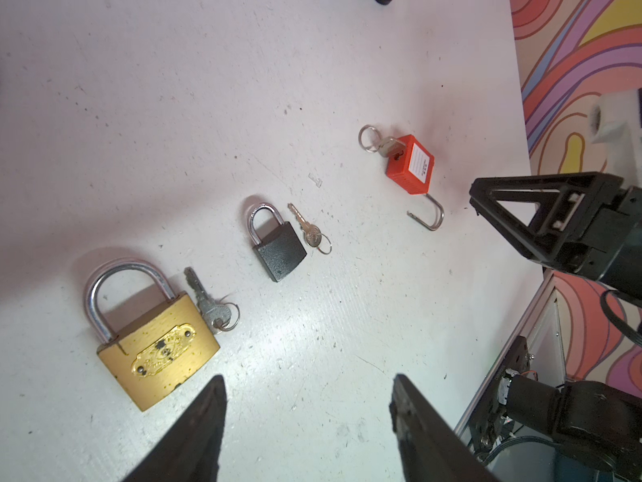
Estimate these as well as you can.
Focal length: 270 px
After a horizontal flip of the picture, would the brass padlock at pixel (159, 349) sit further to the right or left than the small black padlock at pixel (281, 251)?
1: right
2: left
1: right
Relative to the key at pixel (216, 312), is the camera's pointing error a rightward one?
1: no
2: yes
2: yes
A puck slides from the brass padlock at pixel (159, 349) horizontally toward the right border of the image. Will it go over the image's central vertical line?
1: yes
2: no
1: yes
